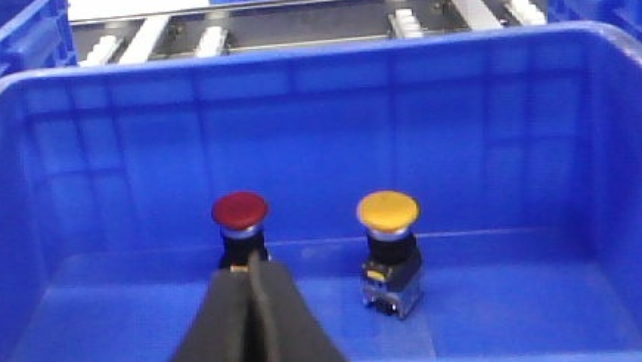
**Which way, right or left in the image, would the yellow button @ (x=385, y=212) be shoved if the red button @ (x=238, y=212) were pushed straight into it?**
right

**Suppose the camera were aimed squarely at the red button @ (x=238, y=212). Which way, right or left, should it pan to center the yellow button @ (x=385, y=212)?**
right

